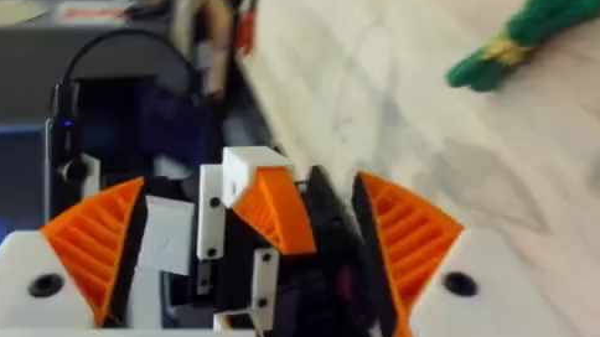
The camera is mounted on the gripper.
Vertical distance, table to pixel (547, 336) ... 17.8 cm.
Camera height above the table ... 25.3 cm.
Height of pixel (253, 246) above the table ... 15.2 cm.
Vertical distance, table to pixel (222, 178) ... 17.9 cm.
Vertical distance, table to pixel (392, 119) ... 0.0 cm.
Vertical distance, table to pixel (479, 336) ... 19.1 cm.
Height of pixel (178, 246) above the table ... 20.7 cm.
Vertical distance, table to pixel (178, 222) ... 20.6 cm.
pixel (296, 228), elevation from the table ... 15.9 cm.
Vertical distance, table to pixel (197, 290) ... 19.5 cm.
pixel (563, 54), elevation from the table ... 0.0 cm.
